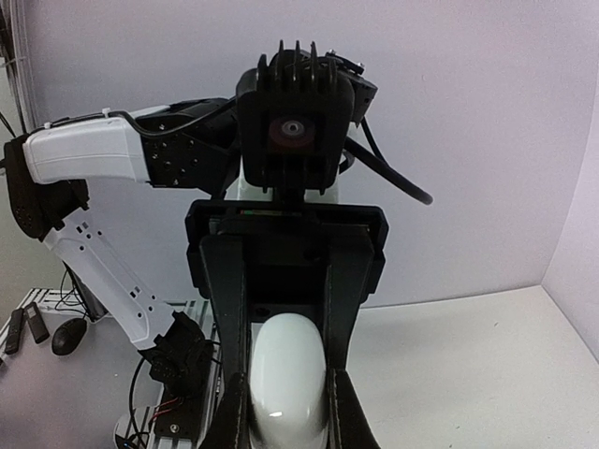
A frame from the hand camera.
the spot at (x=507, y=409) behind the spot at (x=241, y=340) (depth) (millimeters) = 267
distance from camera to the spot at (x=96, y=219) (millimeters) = 537
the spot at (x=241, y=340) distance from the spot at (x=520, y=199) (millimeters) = 621
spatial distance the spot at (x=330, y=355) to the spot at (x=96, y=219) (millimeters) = 576
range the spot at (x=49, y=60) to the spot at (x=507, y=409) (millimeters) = 955
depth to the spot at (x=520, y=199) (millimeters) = 520
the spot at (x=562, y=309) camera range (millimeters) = 551
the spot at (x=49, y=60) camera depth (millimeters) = 380
